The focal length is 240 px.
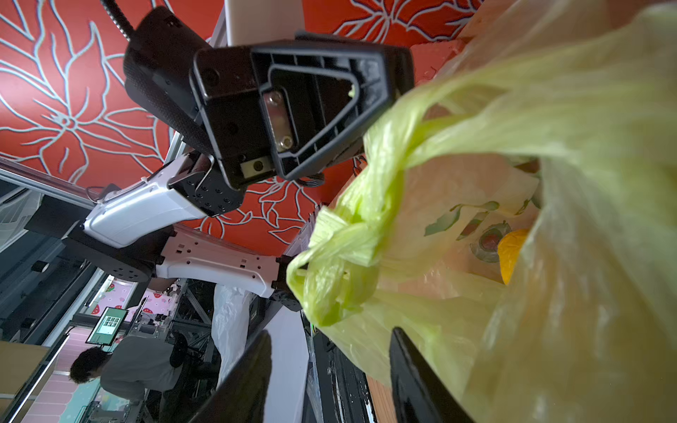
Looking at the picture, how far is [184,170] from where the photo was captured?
0.257 m

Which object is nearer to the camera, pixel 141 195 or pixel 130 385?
pixel 141 195

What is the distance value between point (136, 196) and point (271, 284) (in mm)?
240

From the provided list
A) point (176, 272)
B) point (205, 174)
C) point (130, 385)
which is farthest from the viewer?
point (130, 385)

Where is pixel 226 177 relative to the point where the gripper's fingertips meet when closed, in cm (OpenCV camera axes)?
(-6.5, -6.7, 5.0)

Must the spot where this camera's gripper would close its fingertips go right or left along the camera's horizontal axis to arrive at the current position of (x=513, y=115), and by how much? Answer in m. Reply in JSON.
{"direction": "right", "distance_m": 0.040}

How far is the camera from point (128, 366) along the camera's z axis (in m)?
1.754

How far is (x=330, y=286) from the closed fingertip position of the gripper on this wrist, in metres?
0.021

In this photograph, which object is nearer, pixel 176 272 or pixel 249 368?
pixel 249 368

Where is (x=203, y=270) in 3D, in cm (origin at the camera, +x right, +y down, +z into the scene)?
(-21.5, 10.2, 40.0)

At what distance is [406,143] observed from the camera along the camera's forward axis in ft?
0.231

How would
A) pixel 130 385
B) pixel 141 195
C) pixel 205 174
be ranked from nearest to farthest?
pixel 205 174
pixel 141 195
pixel 130 385

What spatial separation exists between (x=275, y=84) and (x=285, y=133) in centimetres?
2.3

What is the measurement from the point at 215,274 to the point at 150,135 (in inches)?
16.20

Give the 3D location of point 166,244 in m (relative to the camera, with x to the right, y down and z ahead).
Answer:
(-0.264, 0.058, 0.380)

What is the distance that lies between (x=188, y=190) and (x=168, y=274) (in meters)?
0.216

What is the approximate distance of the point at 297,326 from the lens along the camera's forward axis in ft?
1.987

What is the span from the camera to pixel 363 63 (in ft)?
0.287

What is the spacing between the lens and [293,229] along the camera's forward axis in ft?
2.761

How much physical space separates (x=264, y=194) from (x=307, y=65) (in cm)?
67.5

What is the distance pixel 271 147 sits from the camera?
0.143 m

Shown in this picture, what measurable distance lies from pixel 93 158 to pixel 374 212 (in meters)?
0.803

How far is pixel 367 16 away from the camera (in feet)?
1.794

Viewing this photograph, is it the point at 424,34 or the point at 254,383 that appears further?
the point at 424,34

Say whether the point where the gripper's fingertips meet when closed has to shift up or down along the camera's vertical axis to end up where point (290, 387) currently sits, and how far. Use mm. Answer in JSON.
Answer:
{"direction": "down", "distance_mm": 329}

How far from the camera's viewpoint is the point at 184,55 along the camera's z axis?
17.7cm

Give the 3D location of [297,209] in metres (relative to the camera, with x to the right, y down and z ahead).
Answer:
(-0.113, 0.009, 0.801)
